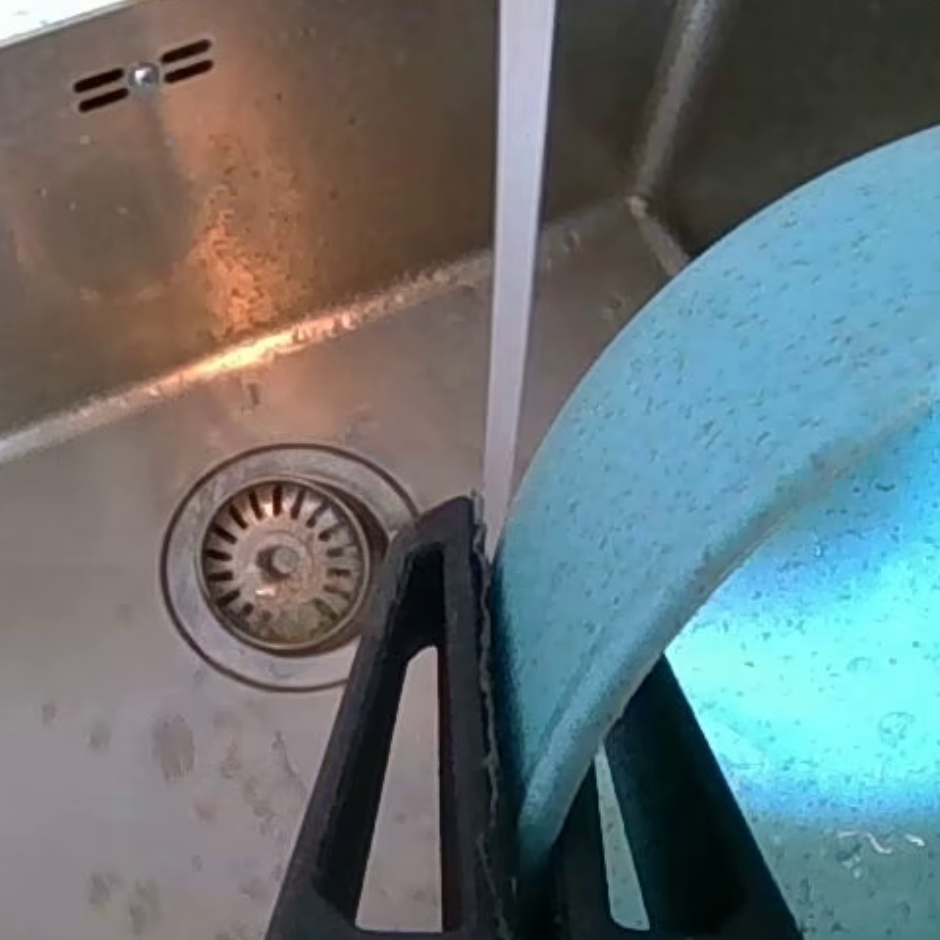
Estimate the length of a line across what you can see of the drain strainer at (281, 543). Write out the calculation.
True size: about 11.5 cm
Edge pixels: (228, 671), (321, 449)
Size in the image = sqrt((321 - 228)^2 + (671 - 449)^2) = 241 px
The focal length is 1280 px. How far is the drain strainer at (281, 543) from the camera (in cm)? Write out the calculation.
Depth = focal length * true size / size in the image = 1280 * 11.5 / 241 = 61.1 cm
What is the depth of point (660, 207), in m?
0.623
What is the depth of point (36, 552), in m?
0.585
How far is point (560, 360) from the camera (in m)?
0.614
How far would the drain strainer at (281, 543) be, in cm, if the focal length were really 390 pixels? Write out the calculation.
Depth = focal length * true size / size in the image = 390 * 11.5 / 241 = 18.6 cm
